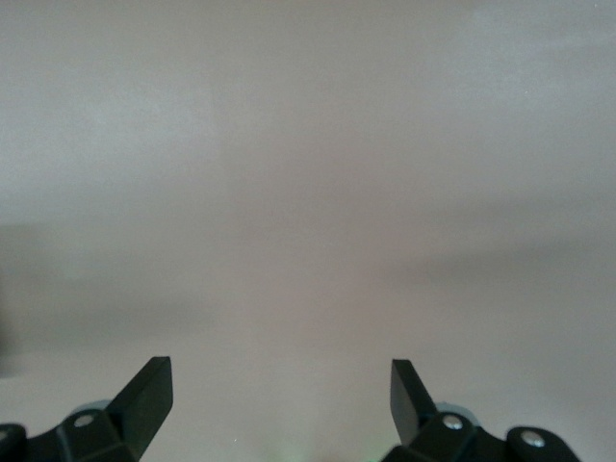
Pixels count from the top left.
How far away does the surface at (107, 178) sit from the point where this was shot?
53.6 centimeters
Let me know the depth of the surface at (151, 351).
59.6 centimeters
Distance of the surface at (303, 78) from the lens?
49.8 centimeters
